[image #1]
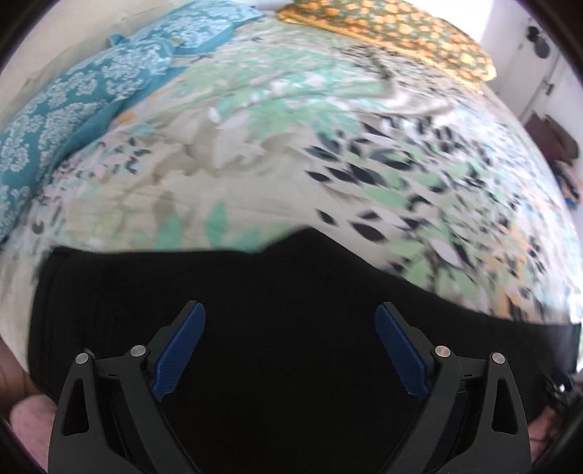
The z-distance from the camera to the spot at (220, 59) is 41.0 centimeters.
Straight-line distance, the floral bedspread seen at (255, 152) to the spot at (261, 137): 3.2 centimeters.
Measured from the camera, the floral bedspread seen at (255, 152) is 26.6 centimeters away.
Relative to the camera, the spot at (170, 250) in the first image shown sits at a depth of 19.7 centimeters.
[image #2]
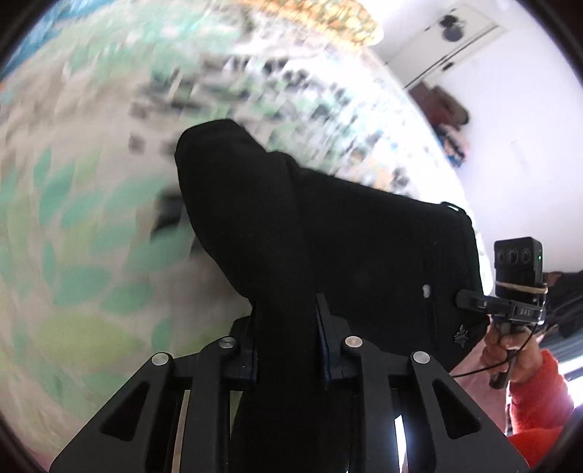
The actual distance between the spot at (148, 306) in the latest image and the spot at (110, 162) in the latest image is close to 13.6 centimeters.
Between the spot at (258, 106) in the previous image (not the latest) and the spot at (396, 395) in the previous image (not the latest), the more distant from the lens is the spot at (258, 106) in the previous image (not the latest).
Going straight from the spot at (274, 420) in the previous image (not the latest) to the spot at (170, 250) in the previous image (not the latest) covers 17.6 centimeters.
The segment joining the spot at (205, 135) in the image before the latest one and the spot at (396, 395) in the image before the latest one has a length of 37.4 centimeters.
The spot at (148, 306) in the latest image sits 13.4 centimeters from the camera.
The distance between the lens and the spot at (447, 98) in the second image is 137.0 centimeters.
